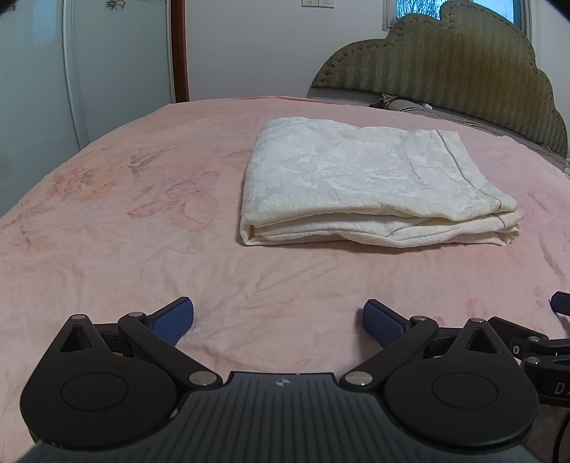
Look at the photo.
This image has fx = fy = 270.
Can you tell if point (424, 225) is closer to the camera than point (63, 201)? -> Yes.
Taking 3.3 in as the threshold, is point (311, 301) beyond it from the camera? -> Yes.
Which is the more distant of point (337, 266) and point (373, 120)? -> Point (373, 120).
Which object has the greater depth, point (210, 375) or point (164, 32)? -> Point (164, 32).
